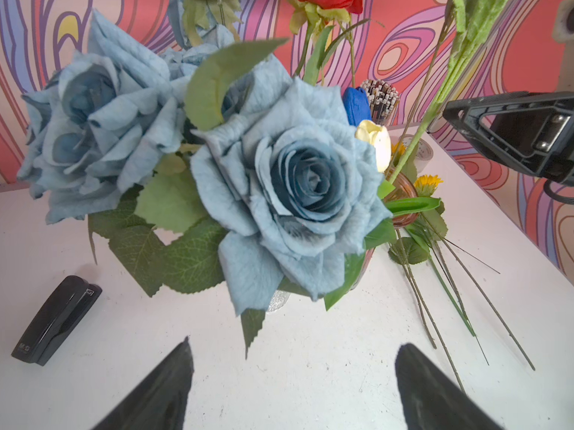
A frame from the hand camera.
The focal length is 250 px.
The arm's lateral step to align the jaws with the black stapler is 300 mm to the left.
